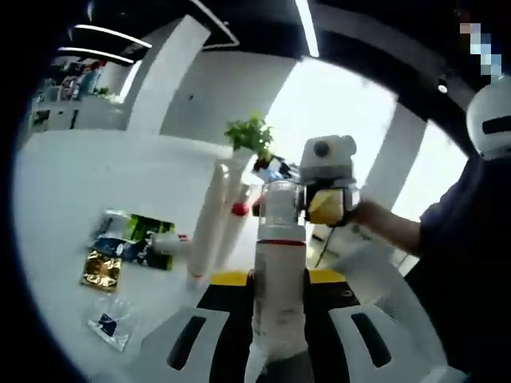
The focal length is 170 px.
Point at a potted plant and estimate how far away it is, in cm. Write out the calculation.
Location: (251, 135)
Edge pixels: (224, 134), (271, 134)
Span in pixels = 271 - 224 = 47 px
Real span ≈ 30.8 cm
Distance from the camera = focal length · real span / span in pixels = 170 · 30.8 / 47 = 111.4 cm
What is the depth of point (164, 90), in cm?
185.7
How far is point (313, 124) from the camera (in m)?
2.207
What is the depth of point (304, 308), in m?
0.087
